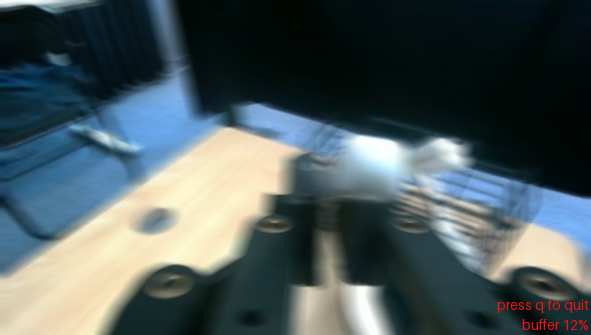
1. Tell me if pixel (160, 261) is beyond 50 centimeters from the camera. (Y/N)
N.
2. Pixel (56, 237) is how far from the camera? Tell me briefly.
Looks like 115.4 centimeters.
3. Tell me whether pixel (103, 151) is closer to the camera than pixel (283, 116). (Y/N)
Y.
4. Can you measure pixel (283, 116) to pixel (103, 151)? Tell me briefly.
101.0 centimeters or so.
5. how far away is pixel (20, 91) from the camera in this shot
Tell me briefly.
Looks like 100.0 centimeters.
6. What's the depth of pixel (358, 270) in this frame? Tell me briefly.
The depth is 8.2 centimeters.
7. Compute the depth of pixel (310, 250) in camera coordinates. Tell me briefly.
Somewhere near 8.2 centimeters.
